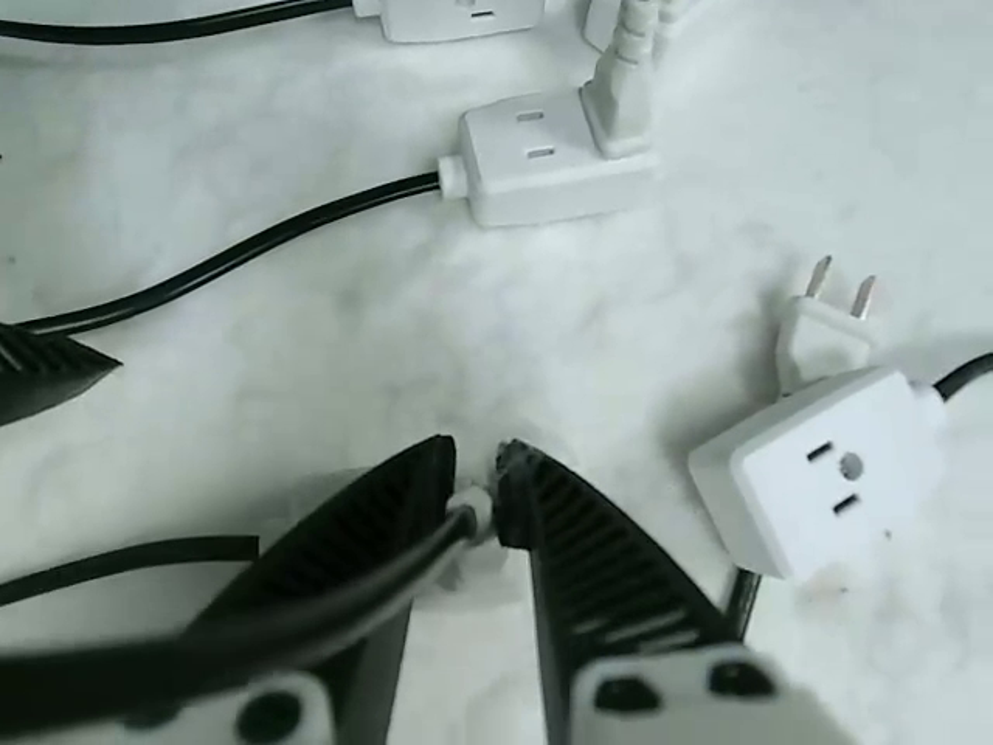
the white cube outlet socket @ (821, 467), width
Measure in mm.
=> About 35 mm
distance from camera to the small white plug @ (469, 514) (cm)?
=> About 12.1 cm
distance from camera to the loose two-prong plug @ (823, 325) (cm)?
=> About 17.6 cm
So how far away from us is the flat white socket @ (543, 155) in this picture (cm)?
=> About 17.7 cm
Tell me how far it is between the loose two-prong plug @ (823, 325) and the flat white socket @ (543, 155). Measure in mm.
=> About 81 mm
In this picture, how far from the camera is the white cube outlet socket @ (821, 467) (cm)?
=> About 14.8 cm
